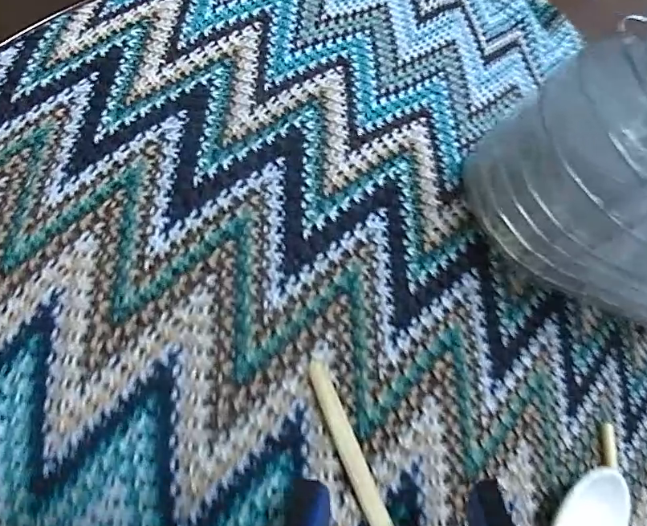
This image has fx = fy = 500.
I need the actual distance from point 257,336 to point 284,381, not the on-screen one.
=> 16 mm
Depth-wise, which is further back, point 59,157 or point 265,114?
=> Point 265,114
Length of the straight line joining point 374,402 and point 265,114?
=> 111 mm
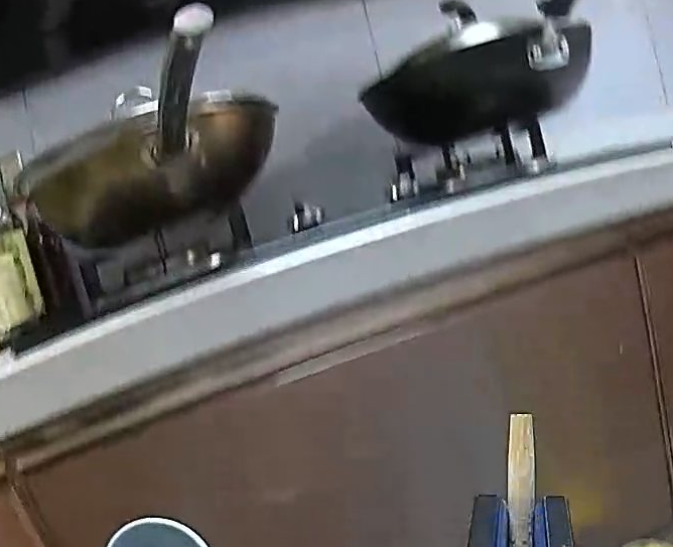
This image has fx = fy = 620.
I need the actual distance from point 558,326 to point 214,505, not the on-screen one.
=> 322 mm
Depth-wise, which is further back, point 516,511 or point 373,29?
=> Point 373,29
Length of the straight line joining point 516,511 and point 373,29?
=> 1038 mm
